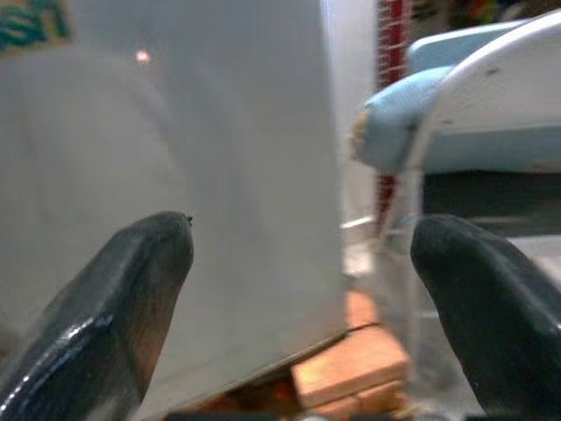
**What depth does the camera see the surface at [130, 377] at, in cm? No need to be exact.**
7 centimetres

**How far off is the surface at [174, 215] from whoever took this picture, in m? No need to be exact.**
0.09 metres

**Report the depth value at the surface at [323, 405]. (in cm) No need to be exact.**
73 centimetres

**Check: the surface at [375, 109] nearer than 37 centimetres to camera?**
no

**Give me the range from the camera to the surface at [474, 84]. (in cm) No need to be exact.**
44 centimetres

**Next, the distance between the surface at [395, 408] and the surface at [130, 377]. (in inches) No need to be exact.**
34 inches

